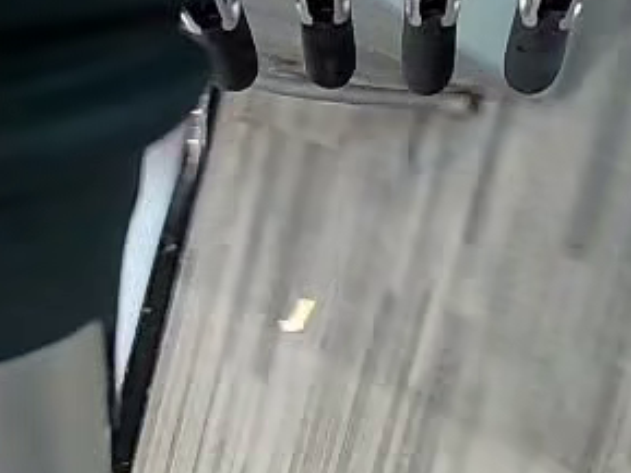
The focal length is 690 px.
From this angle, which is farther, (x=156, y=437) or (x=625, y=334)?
(x=156, y=437)

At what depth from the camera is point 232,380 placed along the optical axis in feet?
3.059

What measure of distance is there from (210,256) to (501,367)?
447 millimetres

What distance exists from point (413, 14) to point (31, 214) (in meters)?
0.122

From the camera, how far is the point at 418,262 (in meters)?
0.761

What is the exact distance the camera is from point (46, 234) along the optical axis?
6.8 centimetres

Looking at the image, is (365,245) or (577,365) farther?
(365,245)

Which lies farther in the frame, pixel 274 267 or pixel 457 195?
pixel 274 267

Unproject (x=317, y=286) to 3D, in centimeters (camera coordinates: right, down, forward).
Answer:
(0.4, 6.2, 85.0)

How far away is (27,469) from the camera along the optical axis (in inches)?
3.15

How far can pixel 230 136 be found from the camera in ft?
3.132

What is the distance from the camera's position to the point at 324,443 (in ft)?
2.729

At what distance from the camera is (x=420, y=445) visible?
2.450 ft

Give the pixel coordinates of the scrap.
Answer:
(298, 312)

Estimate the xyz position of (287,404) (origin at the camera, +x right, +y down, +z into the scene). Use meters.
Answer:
(-0.034, 0.212, 0.871)

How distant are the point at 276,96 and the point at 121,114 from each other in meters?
0.852

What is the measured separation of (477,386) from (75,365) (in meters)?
0.674

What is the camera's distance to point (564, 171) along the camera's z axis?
65.8cm
